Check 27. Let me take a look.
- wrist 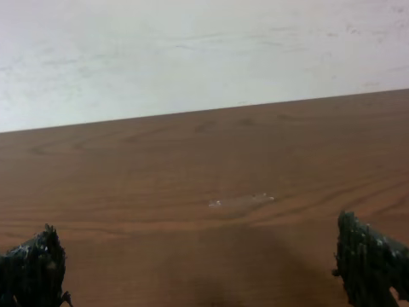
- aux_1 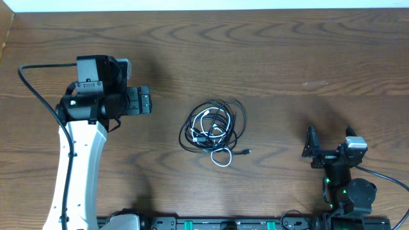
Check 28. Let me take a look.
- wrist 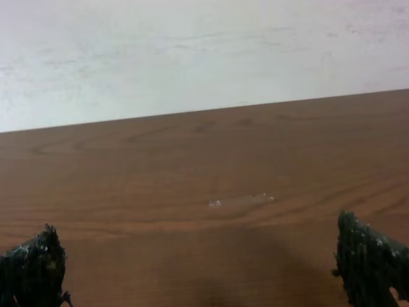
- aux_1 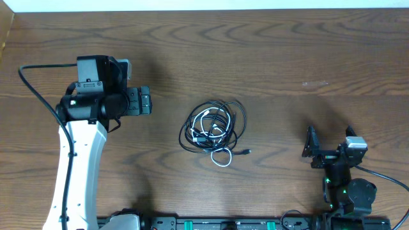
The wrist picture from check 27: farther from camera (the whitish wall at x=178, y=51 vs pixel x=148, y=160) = whitish wall at x=178, y=51
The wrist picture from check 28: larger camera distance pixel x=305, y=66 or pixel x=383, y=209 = pixel x=305, y=66
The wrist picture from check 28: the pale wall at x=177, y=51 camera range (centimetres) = 55
